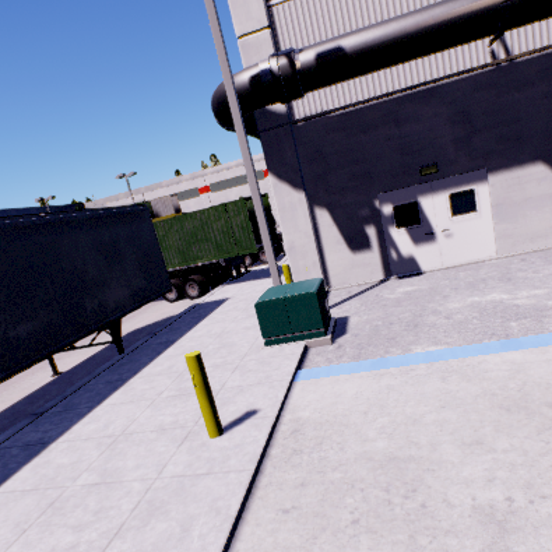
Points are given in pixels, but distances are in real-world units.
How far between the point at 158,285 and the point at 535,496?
1197cm

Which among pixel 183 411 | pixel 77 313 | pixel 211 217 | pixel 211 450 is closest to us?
pixel 211 450

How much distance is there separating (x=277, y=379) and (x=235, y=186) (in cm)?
6706

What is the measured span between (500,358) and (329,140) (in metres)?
8.79

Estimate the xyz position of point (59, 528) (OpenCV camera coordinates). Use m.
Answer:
(-2.35, 2.76, 4.59)

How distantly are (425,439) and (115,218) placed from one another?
1031 cm

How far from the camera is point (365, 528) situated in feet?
12.2

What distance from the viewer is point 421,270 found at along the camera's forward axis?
13.6 m

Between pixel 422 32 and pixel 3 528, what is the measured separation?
12.4 m

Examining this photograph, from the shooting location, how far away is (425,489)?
13.3ft

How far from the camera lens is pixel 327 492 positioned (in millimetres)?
4326

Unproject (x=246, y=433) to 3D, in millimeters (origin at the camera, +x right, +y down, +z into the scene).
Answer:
(-388, 2116, 5745)

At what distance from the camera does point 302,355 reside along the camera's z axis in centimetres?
848

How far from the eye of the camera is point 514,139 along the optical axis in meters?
12.5

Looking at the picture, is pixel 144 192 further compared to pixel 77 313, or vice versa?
pixel 144 192

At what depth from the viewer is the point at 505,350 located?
669 cm

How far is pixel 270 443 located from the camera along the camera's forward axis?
555 centimetres

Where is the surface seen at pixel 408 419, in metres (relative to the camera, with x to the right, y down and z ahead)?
(1.63, 1.79, 5.35)

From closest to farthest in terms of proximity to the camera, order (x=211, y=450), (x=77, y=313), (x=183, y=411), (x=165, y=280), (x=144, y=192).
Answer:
1. (x=211, y=450)
2. (x=183, y=411)
3. (x=77, y=313)
4. (x=165, y=280)
5. (x=144, y=192)

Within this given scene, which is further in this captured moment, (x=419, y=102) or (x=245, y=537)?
(x=419, y=102)

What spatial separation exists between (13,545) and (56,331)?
5.44 m

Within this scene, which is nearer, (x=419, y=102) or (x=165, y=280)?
(x=419, y=102)

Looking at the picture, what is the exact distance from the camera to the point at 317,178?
13671 mm
